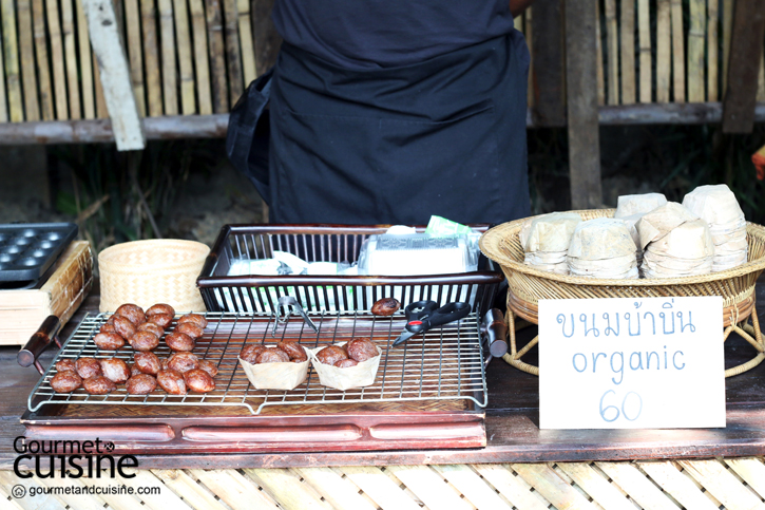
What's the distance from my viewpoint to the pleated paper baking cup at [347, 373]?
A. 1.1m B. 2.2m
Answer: A. 1.1m
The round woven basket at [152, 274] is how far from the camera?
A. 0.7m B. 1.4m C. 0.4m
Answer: B. 1.4m
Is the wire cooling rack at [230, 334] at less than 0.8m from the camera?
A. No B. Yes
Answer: A. No
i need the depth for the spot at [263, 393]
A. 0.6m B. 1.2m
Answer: B. 1.2m
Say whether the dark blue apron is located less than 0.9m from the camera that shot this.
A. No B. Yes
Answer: A. No
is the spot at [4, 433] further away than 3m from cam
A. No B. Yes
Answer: A. No
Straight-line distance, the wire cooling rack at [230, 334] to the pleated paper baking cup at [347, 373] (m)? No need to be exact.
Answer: 0.2m.
